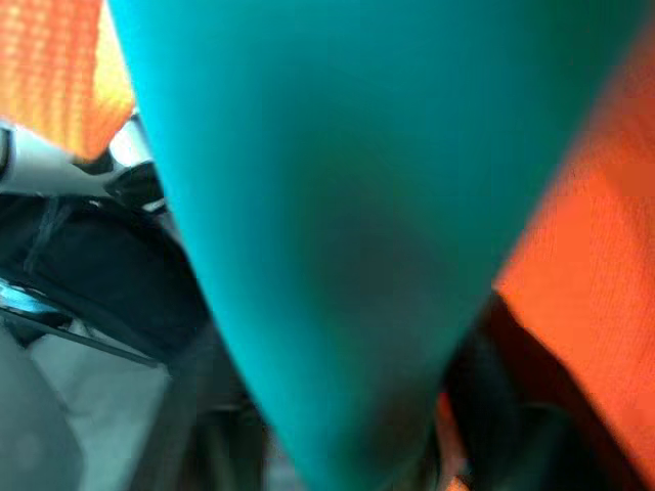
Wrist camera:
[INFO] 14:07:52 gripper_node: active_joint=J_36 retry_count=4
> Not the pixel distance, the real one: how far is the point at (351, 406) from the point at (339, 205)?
1.2 inches
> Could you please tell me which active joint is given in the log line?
J_36
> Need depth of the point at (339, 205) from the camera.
1.9 inches
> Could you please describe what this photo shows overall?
A large, smooth teal shape, out of focus and narrowing towards the bottom, fills the middle of the view. There is bright orange textured material at the upper left and along the right side. On the left, behind the teal shape, are dark and grey items that are hard to identify.
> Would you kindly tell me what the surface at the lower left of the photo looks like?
It looks plain and grey.
